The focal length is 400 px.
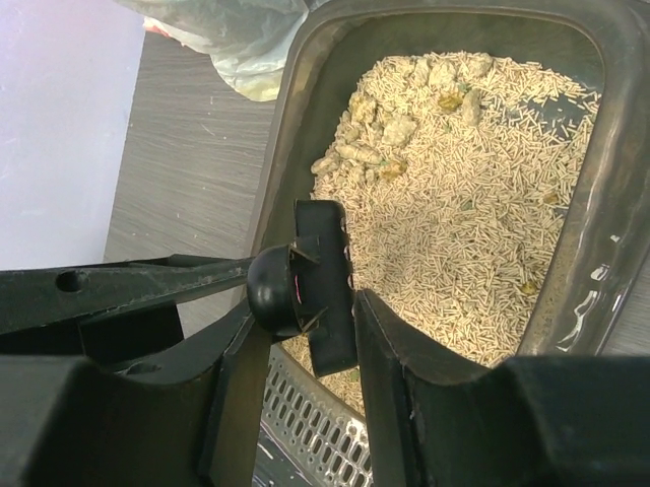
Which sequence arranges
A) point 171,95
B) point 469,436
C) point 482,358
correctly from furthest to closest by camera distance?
point 171,95 → point 482,358 → point 469,436

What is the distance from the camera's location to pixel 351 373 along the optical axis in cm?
34.8

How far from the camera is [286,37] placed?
37.7 cm

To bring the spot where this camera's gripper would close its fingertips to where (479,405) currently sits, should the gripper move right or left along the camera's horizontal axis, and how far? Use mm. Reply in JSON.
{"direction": "right", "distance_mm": 20}

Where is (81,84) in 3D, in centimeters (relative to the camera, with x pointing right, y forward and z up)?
(-40.5, 67.2, 27.9)

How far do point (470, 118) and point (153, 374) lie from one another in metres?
0.294

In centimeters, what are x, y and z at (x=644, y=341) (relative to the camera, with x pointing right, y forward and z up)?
(19.2, 23.3, -5.5)

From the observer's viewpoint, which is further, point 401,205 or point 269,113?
point 269,113

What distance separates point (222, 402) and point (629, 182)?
0.623 ft

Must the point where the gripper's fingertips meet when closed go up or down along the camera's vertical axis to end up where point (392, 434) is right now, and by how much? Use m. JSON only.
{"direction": "down", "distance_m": 0.018}

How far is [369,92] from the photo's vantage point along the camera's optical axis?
34.4cm

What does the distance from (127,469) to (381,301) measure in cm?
9.0

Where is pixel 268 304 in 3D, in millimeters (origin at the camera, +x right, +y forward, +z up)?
(-12, 96, -14)

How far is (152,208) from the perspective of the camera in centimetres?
61.7

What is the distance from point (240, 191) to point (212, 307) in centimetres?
15.0

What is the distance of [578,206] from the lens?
0.171 m

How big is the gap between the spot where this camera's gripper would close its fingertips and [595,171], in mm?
130

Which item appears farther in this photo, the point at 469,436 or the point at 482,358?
the point at 482,358

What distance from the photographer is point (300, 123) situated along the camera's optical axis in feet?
1.060

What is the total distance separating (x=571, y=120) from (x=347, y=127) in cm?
17.2

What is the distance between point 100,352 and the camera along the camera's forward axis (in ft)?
0.520

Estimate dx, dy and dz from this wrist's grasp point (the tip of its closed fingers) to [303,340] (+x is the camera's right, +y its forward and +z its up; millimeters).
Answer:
(-12, 188, -60)

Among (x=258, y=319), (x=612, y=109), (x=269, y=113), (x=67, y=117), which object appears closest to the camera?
(x=258, y=319)

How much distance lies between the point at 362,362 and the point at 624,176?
0.141 metres

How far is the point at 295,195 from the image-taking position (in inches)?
13.96

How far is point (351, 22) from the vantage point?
26.3 cm
